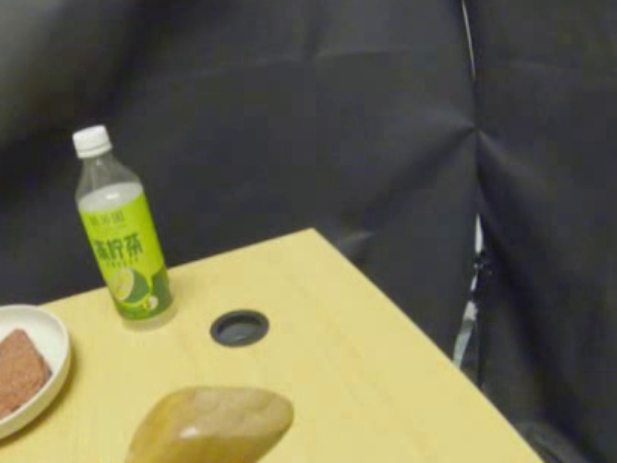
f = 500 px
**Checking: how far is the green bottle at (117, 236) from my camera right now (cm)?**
~40.0 centimeters

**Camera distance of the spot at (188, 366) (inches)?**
~15.5 inches

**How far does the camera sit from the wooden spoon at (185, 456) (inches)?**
~3.4 inches

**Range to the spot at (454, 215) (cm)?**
~86.6 centimeters

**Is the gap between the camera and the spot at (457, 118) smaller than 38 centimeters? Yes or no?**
no

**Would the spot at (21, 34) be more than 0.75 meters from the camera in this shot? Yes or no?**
no

